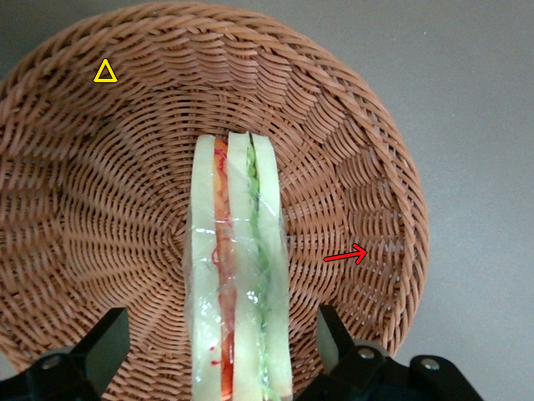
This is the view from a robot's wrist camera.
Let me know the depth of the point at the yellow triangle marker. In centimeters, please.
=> 19.4 cm
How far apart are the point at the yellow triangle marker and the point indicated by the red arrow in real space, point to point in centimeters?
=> 20.4 cm
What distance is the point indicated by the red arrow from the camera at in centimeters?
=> 22.7 cm
